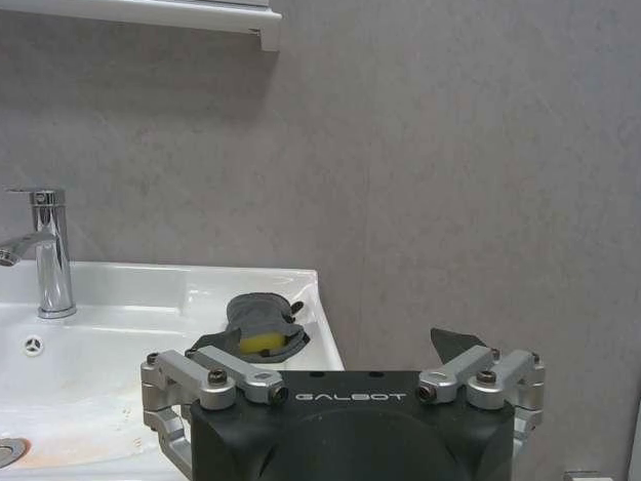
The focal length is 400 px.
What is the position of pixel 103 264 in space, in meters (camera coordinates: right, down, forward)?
(-0.363, 0.039, 0.654)

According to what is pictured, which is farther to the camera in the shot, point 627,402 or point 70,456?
point 627,402

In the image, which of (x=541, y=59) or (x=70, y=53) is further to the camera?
(x=541, y=59)

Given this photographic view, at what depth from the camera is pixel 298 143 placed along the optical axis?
68.6cm

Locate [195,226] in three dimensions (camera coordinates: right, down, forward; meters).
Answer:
(-0.217, -0.025, 0.684)

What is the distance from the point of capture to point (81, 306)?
2.094 feet

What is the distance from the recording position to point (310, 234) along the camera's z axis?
71.3cm

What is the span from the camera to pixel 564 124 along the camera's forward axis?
2.389 ft

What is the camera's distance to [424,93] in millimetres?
696

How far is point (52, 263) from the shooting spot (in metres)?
0.58

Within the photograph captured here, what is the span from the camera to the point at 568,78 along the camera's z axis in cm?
71.8

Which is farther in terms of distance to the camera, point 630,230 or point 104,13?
point 630,230

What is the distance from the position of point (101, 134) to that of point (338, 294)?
0.49m

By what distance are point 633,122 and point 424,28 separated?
1.427 ft

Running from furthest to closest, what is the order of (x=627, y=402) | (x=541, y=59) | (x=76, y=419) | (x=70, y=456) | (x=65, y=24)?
1. (x=627, y=402)
2. (x=541, y=59)
3. (x=65, y=24)
4. (x=76, y=419)
5. (x=70, y=456)

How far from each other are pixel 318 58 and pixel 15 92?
48.8 centimetres

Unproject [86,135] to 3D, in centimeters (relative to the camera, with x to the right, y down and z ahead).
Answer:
(-38.3, -17.1, 64.2)

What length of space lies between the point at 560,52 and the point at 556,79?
0.05 m

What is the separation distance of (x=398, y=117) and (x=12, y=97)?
629 millimetres

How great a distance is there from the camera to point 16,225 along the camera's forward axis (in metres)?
0.65

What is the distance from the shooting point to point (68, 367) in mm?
552

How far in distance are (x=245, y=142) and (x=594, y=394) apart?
853mm

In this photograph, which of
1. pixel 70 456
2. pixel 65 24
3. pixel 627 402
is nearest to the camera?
pixel 70 456
